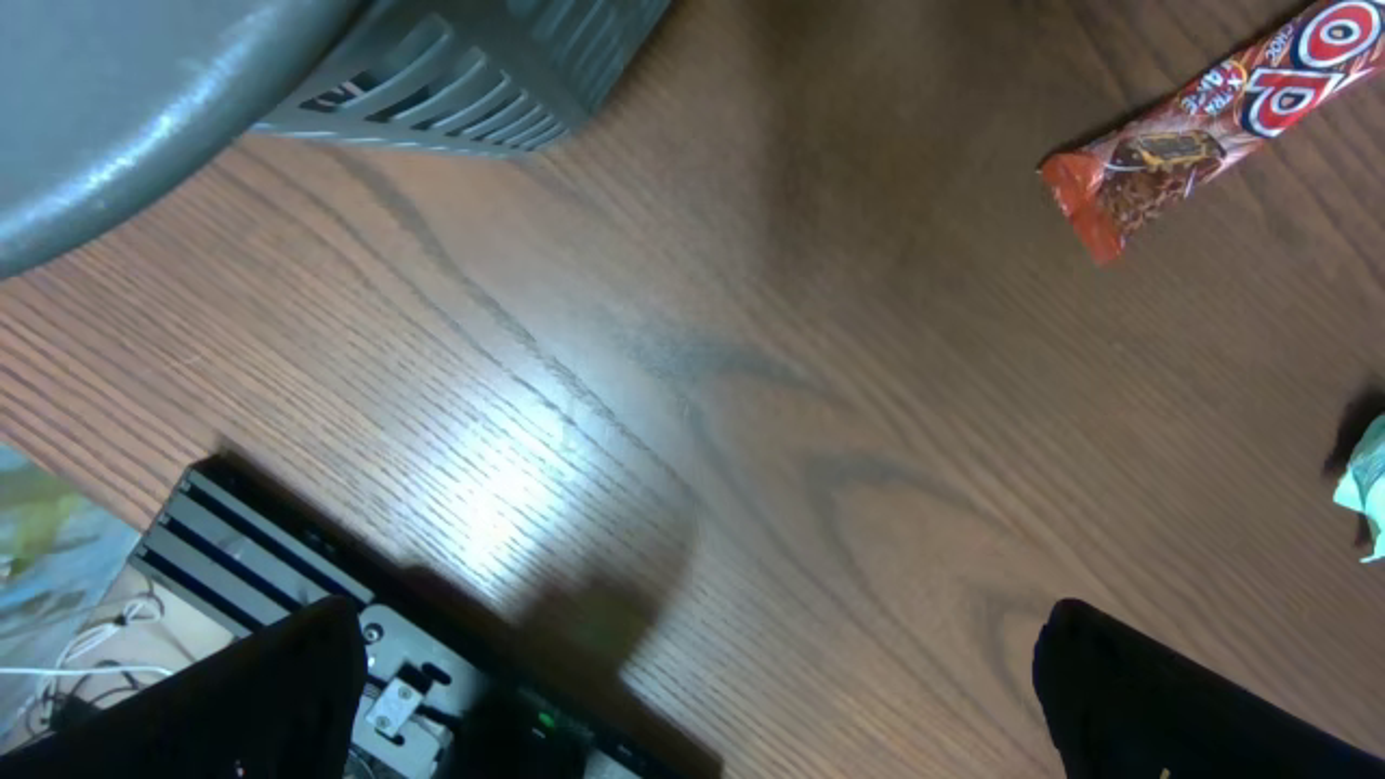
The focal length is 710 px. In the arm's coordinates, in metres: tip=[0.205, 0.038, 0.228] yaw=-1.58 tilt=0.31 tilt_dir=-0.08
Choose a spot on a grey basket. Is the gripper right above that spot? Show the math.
Grey basket: at (464, 76)
Spot straight below the gripper: (686, 388)
Gap right in the picture ~ -0.047 m
Gap up in the picture ~ 0.090 m
Picture right, in the arm's axes = (cos(yaw), sin(yaw)) = (cos(-1.58), sin(-1.58)) = (-0.009, -1.000)
Picture up, in the arm's axes = (-sin(yaw), cos(yaw)) = (1.000, -0.009)
Move = gap right * picture right + gap up * picture up = -0.047 * (-0.009, -1.000) + 0.090 * (1.000, -0.009) = (0.090, 0.046) m
Target = tip + move = (0.205, 0.038) + (0.090, 0.046) = (0.295, 0.084) m
Length of the move = sqrt(0.090**2 + 0.046**2) = 0.101 m
Lined up (within 0.02 m)? 0.101 >= 0.02, so no
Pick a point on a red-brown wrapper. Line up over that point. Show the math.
Red-brown wrapper: at (1137, 172)
Spot straight below the gripper: (686, 388)
Gap right in the picture ~ 0.195 m
Gap up in the picture ~ 0.101 m
Picture right, in the arm's axes = (cos(yaw), sin(yaw)) = (cos(-1.58), sin(-1.58)) = (-0.009, -1.000)
Picture up, in the arm's axes = (-sin(yaw), cos(yaw)) = (1.000, -0.009)
Move = gap right * picture right + gap up * picture up = 0.195 * (-0.009, -1.000) + 0.101 * (1.000, -0.009) = (0.099, -0.196) m
Target = tip + move = (0.205, 0.038) + (0.099, -0.196) = (0.304, -0.158) m
Length of the move = sqrt(0.099**2 + (-0.196)**2) = 0.220 m
Lined up already (within 0.02 m)? 0.220 >= 0.02, so no
